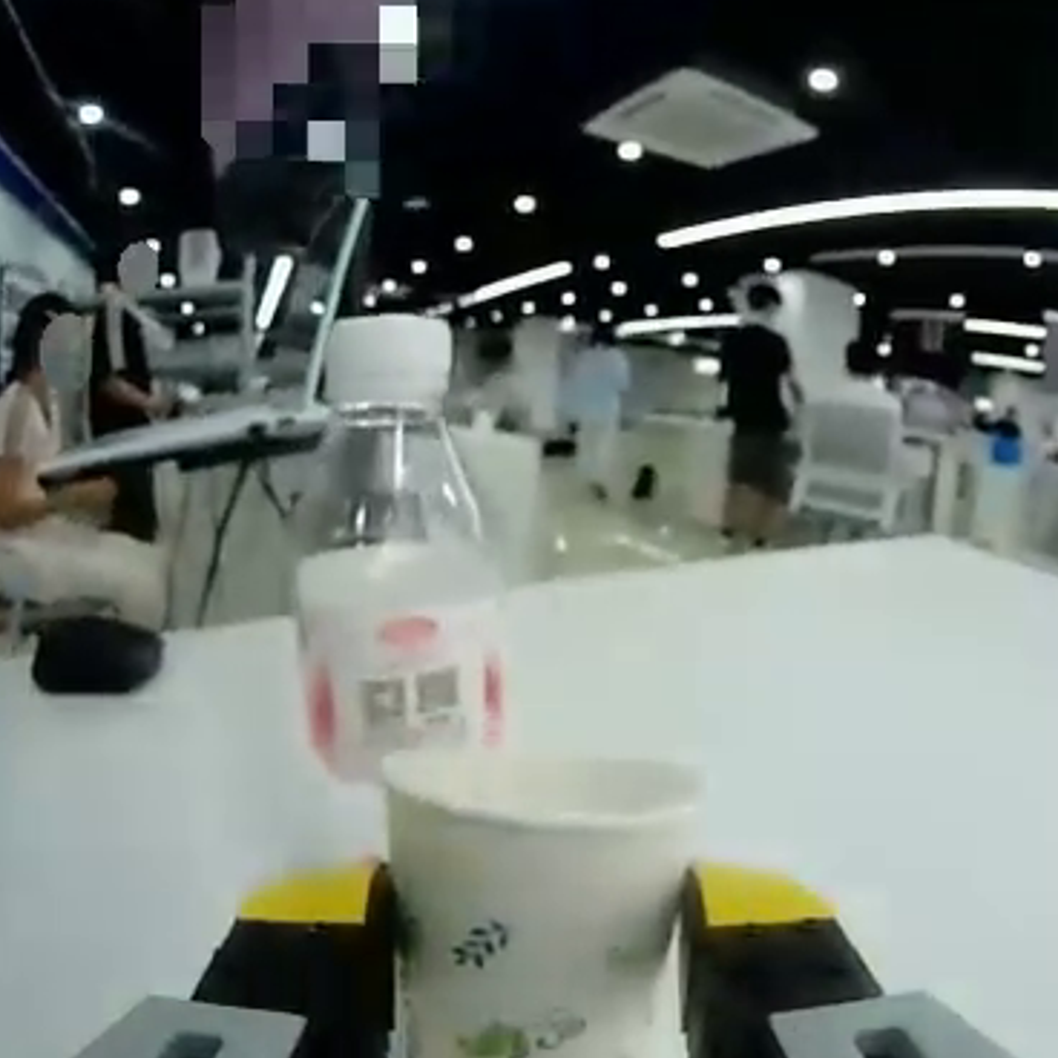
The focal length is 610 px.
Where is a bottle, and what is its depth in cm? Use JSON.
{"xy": [398, 587], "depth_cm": 13.9}
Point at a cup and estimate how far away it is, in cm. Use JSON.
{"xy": [533, 866], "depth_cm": 8.2}
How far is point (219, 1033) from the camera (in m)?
0.051
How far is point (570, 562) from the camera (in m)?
3.360
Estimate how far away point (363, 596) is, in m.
0.137
